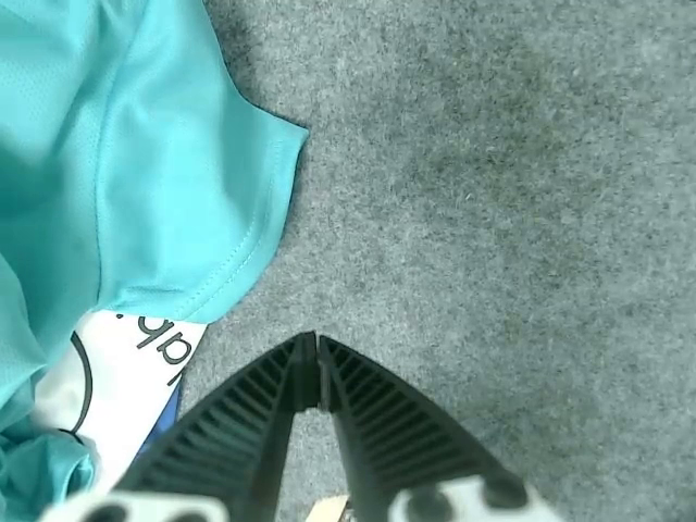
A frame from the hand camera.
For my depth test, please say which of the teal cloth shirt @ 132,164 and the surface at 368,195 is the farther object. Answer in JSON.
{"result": "surface at 368,195"}
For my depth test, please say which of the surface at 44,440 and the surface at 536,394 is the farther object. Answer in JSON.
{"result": "surface at 536,394"}
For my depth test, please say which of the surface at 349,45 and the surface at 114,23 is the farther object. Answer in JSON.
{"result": "surface at 349,45"}
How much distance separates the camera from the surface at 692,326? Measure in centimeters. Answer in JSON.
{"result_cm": 23.4}
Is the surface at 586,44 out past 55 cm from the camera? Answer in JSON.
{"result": false}
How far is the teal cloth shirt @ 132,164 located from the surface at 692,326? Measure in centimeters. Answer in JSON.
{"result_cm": 25.9}
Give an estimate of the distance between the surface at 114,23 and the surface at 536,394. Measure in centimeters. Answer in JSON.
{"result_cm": 23.8}
